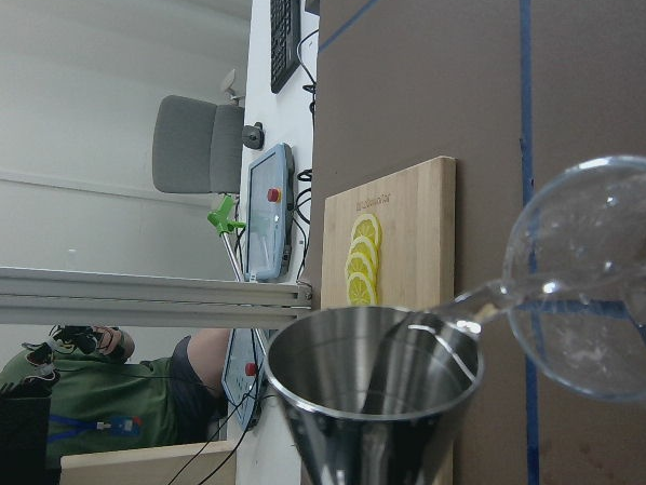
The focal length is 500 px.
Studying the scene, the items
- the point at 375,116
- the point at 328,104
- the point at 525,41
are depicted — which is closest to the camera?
the point at 525,41

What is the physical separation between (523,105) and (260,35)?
115.9 centimetres

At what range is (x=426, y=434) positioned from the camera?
175mm

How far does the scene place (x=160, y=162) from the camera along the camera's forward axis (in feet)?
7.239

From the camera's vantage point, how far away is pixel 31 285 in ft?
1.831

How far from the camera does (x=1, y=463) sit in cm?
103.7

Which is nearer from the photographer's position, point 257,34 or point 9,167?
point 257,34

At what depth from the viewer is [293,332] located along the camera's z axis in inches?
8.37

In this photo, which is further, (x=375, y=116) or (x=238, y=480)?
(x=238, y=480)

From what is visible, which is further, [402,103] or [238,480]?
[238,480]

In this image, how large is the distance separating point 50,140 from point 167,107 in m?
0.610

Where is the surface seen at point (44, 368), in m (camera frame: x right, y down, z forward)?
(-0.624, 0.284, 1.130)

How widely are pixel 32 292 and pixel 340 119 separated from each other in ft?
1.431

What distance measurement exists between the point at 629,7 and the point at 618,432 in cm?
28.1

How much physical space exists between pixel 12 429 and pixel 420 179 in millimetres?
1041

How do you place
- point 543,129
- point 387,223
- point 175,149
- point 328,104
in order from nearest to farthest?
point 543,129 < point 387,223 < point 328,104 < point 175,149

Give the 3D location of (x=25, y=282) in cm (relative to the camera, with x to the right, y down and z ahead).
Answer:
(-32.8, 4.4, 55.6)

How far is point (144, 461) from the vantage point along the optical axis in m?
1.166

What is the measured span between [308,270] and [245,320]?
4.69 inches

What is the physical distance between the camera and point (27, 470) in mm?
1058

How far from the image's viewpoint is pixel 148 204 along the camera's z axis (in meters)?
2.535

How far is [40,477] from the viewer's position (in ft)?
3.503

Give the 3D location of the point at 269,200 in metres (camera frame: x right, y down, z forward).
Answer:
(-0.116, -0.092, 1.094)
